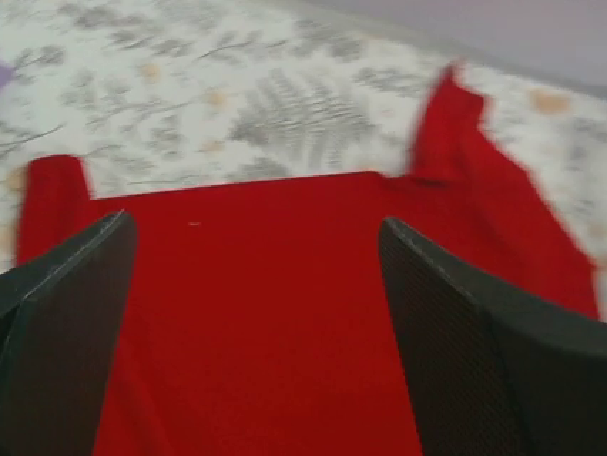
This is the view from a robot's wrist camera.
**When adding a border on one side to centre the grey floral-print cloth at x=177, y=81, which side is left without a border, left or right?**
Right

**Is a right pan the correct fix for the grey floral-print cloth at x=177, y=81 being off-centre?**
No

